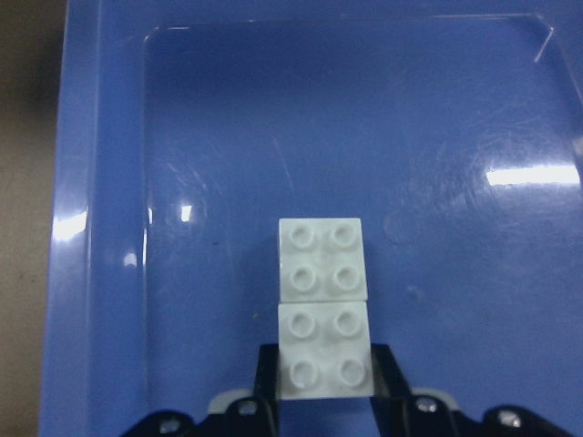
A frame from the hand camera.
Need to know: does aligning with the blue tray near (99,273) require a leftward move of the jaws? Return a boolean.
true
